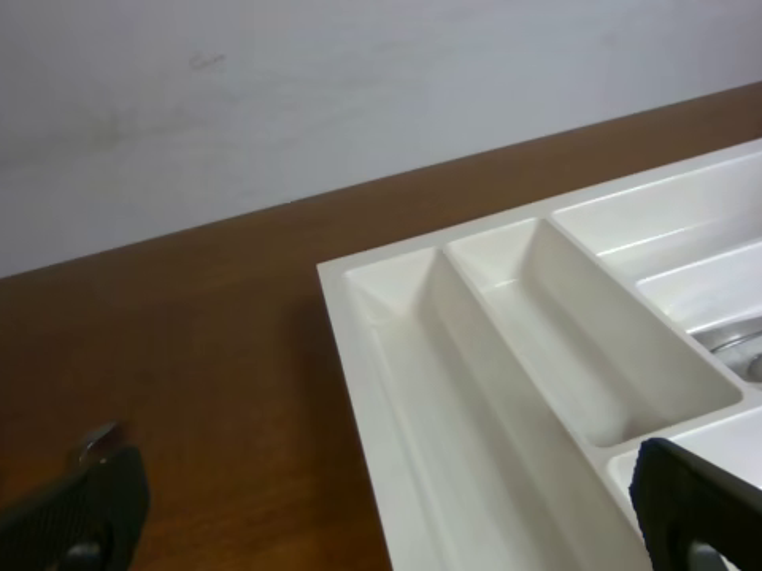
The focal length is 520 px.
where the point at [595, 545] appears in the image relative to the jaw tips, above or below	Below
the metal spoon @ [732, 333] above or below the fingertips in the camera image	Above
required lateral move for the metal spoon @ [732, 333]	Right
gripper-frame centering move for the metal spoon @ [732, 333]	Right by 211 millimetres, down by 94 millimetres
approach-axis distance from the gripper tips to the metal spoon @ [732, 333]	202 millimetres
